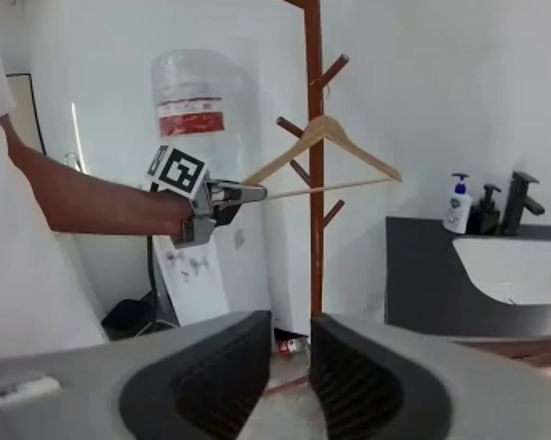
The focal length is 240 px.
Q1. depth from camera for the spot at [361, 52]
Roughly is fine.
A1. 0.57 metres

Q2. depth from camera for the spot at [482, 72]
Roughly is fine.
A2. 0.46 metres

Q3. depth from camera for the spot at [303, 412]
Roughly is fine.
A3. 0.89 metres

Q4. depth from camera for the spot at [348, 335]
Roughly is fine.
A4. 0.08 metres

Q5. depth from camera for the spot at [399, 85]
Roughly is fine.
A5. 0.57 metres

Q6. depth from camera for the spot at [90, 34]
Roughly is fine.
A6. 0.90 metres

